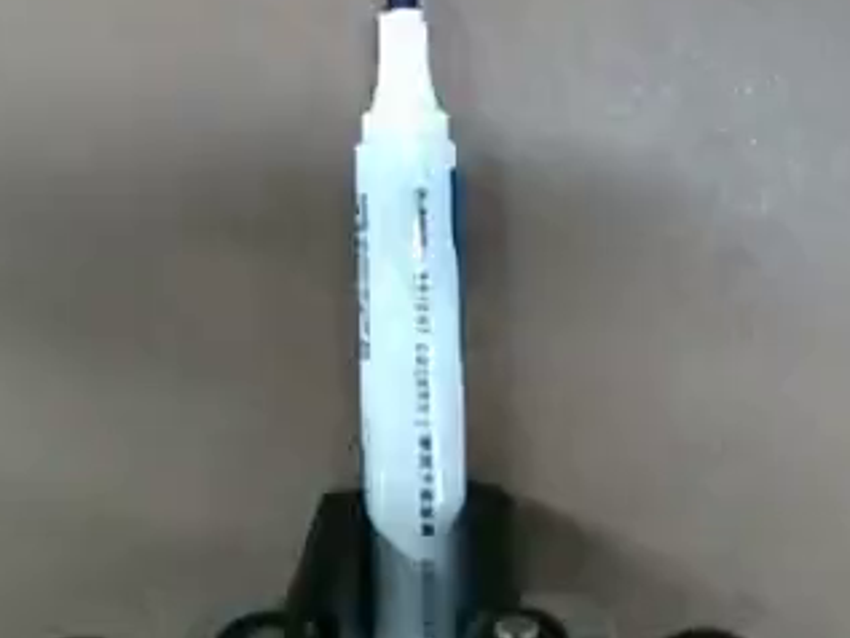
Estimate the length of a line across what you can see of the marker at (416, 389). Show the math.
Physical size ≈ 1.4 cm
Edges: (363, 391), (462, 388)
Apparent size = √((462 - 363)² + (391 - 388)²) = 99 px
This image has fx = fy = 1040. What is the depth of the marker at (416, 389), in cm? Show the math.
Depth = focal length × physical size / apparent size = 1040 × 1.4 / 99 = 14.7 cm
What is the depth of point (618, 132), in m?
0.15
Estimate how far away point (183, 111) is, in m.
0.16
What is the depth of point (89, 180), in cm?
15.9
